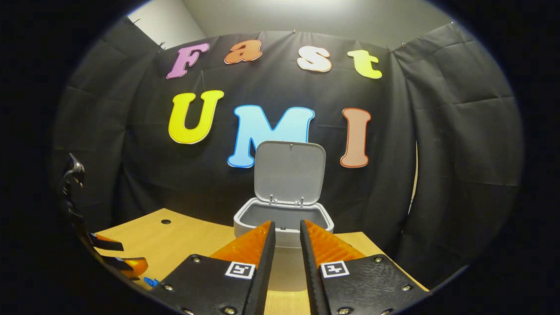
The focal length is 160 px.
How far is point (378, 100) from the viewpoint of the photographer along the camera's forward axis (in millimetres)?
624

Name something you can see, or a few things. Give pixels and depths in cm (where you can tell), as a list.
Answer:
- desktop (177, 239): 42.6 cm
- blue paper (150, 282)
- bin (284, 221): 42.6 cm
- lid (290, 171): 42.2 cm

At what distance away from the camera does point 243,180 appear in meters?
0.64

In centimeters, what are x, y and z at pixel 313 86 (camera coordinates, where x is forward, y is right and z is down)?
(63.8, 14.9, -37.0)

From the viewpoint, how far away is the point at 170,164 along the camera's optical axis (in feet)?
2.14

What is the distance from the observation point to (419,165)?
0.52 metres

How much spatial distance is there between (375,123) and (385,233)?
2.184 feet

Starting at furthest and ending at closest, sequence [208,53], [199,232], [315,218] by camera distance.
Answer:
[208,53] > [199,232] > [315,218]

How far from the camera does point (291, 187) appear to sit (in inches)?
16.83

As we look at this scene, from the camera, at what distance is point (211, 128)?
0.64 meters

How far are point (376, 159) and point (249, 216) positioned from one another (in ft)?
2.03

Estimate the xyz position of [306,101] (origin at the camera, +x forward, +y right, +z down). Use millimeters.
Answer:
(631, 112, -272)

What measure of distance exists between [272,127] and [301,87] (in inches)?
10.14

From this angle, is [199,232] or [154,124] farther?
[154,124]

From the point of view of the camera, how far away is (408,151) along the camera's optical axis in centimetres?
57.7

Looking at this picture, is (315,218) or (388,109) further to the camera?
(388,109)

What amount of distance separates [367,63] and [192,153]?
106.4 centimetres

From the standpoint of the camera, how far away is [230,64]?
66.5cm
